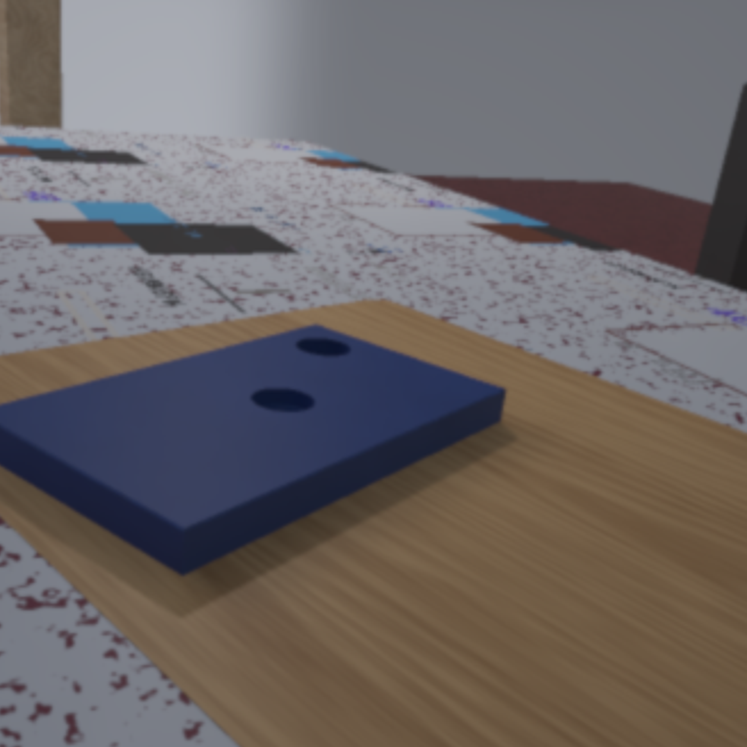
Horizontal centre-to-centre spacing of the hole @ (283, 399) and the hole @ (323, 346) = 5.1 centimetres
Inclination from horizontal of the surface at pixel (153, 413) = 0 degrees
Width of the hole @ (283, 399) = 1.8 centimetres
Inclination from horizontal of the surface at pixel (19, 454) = 89 degrees
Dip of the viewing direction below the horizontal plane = 19 degrees
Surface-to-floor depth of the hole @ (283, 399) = 0.5 centimetres
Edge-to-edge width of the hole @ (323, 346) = 1.8 centimetres
